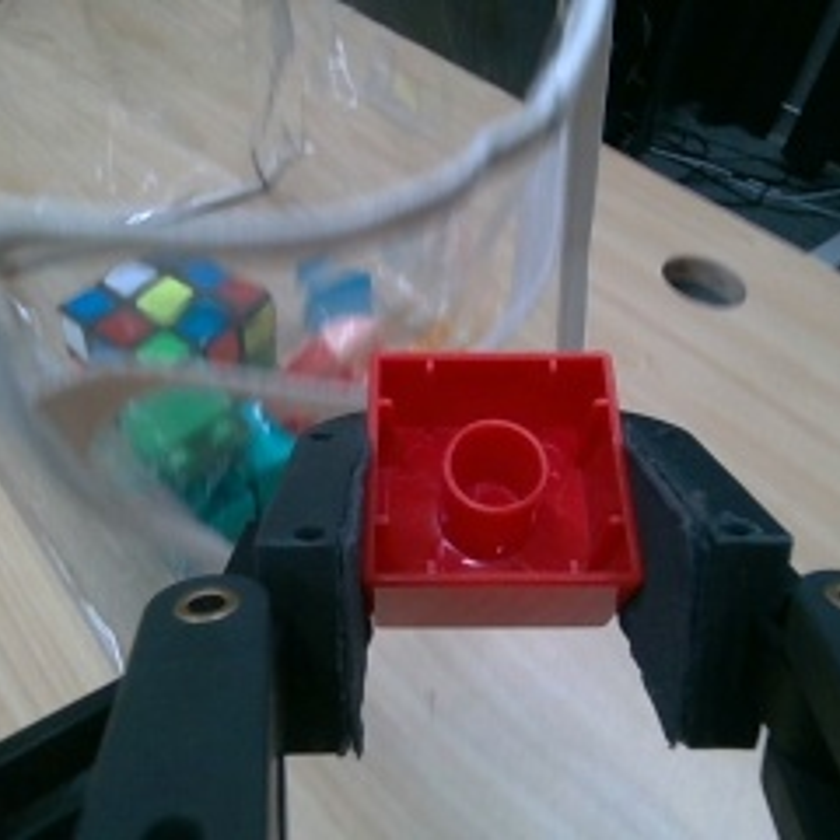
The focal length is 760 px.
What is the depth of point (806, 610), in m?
0.066
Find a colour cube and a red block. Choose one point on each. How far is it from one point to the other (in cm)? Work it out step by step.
Colour cube: pixel (173, 309), depth ≈ 27.6 cm
Red block: pixel (502, 537), depth ≈ 9.3 cm
Gap across the image ≈ 11.4 cm
Depth gap = 27.6 − 9.3 = 18.3 cm
Straight-line distance = √(gap across the image² + depth gap²) = √(11.4² + 18.3²) = 21.6 cm
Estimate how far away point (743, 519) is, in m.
0.074
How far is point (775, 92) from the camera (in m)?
2.135
